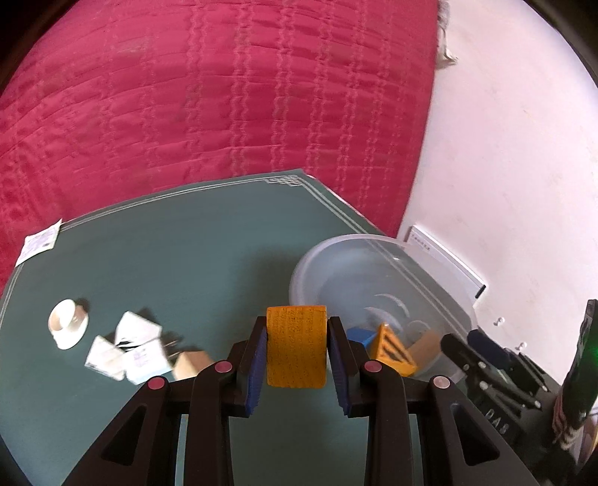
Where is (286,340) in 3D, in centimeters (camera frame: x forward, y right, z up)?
(10.6, -0.7, -3.7)

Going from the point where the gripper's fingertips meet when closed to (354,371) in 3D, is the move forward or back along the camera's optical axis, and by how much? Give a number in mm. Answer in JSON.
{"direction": "back", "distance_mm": 55}

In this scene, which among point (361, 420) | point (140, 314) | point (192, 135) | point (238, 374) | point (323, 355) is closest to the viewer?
point (238, 374)

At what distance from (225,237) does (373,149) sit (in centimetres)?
54.2

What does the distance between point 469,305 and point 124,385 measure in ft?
1.284

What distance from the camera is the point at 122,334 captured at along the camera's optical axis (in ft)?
0.530

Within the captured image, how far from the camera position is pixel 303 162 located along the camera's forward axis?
1.848 feet

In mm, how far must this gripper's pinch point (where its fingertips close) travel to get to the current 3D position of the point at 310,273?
122

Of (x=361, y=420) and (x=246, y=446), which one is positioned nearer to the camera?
(x=246, y=446)

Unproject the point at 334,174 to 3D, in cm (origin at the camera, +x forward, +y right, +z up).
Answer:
(62.0, 9.7, 25.2)

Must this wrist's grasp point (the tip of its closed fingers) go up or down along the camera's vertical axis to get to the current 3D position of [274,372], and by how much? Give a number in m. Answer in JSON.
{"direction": "down", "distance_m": 0.021}

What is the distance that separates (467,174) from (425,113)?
0.263 meters

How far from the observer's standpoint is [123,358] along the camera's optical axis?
14.8 centimetres

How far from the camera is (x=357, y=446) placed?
0.460 feet

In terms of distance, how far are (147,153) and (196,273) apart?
333 millimetres

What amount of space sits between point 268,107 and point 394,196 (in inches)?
22.32

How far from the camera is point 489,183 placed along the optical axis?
53.8 cm

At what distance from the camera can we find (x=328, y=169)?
60.5 centimetres

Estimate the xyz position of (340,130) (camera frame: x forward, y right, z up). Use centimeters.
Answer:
(54.4, 10.8, 35.7)

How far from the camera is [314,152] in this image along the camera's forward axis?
1.829ft

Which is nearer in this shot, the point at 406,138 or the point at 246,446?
the point at 246,446

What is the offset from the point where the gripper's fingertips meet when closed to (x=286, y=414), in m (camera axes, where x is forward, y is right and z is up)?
(0.030, -0.011, -0.091)

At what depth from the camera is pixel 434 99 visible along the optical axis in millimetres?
582

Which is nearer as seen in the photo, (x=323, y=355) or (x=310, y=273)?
(x=323, y=355)

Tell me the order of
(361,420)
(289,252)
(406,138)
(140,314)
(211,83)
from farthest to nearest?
(406,138), (211,83), (289,252), (140,314), (361,420)

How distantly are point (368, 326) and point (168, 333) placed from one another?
0.211 m

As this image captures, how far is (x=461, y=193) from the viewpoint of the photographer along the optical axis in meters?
0.654
